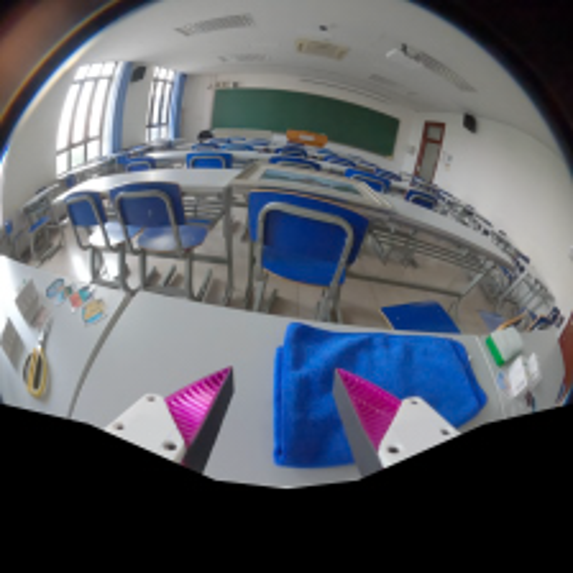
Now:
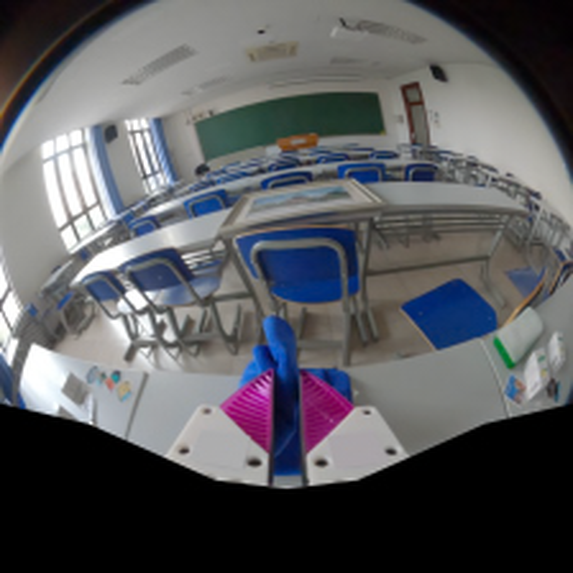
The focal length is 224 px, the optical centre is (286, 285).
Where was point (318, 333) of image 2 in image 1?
hidden
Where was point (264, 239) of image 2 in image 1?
[280, 200]
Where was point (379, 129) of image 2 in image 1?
[387, 152]
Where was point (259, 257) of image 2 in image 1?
[267, 217]
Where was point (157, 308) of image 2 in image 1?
[132, 247]
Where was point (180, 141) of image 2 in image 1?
[195, 102]
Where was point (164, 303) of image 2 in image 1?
[141, 244]
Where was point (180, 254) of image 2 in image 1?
[181, 193]
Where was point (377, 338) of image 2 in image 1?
hidden
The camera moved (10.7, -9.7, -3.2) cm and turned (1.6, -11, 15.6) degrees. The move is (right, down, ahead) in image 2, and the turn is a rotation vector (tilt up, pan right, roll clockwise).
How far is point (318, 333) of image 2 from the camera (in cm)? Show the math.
Match in image 1: hidden, so can't triangulate
Depth ≈ 132.2 cm
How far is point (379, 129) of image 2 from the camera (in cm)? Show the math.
Match in image 1: (387, 152)
Lens distortion: too large to triangulate
Depth ≈ 506.4 cm
